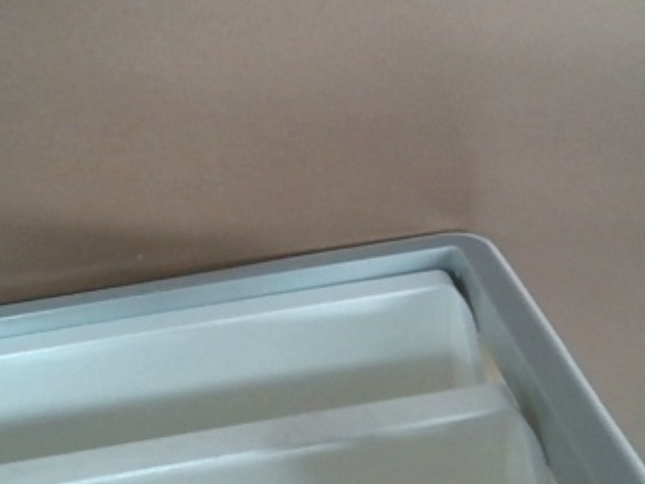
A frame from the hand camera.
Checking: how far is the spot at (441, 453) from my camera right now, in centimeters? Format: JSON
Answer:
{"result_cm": 20.1}
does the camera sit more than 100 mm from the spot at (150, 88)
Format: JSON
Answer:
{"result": true}
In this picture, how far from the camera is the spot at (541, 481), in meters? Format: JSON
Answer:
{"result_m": 0.190}
